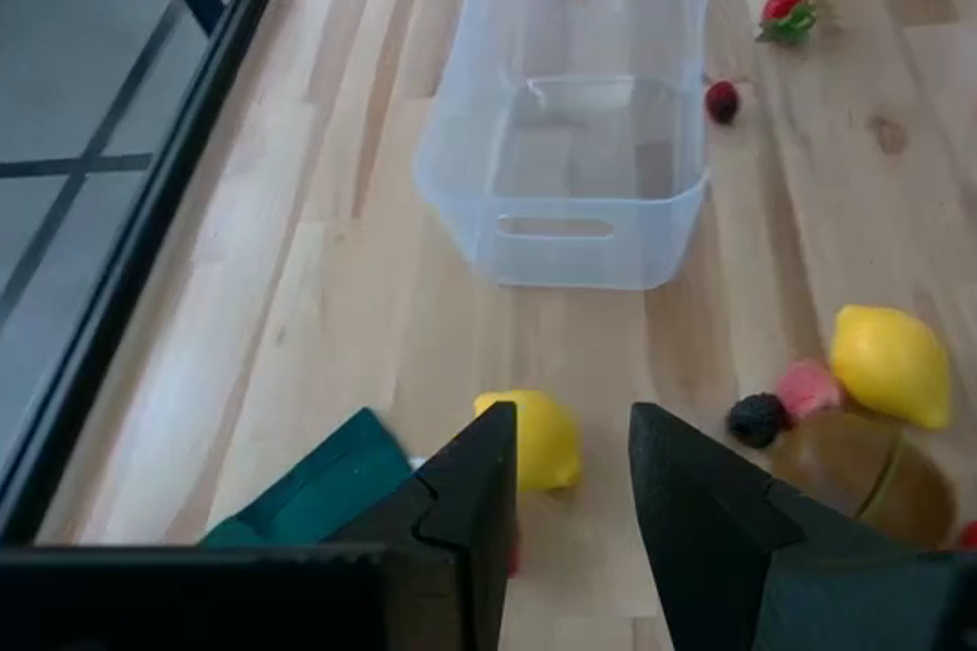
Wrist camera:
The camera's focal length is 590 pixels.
To get farther from the brown oval toy kiwi, which way should the gripper slide sideways in the camera's view, left or right?
1: left
2: right
Answer: 1
For the brown oval toy kiwi to stay on its side of the gripper but get farther away, must it move left or right in the camera's view?
1: right
2: left
Answer: 1
Without any mirroring error, which side of the gripper does the small round yellow toy fruit located at [891, 358] show up on in the camera image, right or left?
1: right
2: left
Answer: 1
Which of the small round yellow toy fruit located at [891, 358] or the brown oval toy kiwi sits with a smaller gap to the image's lower border?
1: the small round yellow toy fruit
2: the brown oval toy kiwi
Answer: 2
